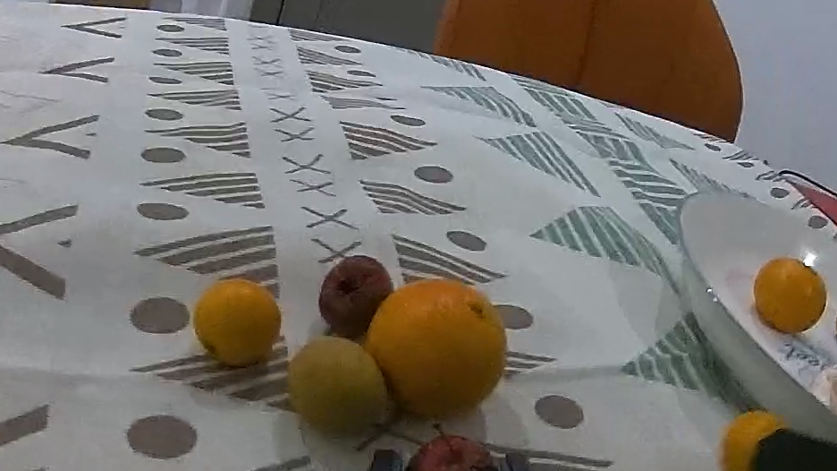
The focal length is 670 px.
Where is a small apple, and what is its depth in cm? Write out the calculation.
Position in the image: (354, 288)
Edge pixels: (329, 326), (375, 259)
Apparent size = sqrt((375 - 329)**2 + (326 - 259)**2) = 81 px
Physical size ~ 2.6 cm
Depth = focal length * physical size / apparent size = 670 * 2.6 / 81 = 21.5 cm
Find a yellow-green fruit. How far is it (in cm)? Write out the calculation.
Position in the image: (334, 381)
Edge pixels: (325, 337), (347, 433)
Apparent size = sqrt((347 - 325)**2 + (433 - 337)**2) = 98 px
Physical size ~ 2.6 cm
Depth = focal length * physical size / apparent size = 670 * 2.6 / 98 = 17.8 cm
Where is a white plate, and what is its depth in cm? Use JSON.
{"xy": [731, 235], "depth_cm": 32.9}
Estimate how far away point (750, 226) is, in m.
0.340
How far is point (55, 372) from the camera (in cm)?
15.7
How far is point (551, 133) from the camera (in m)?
0.422
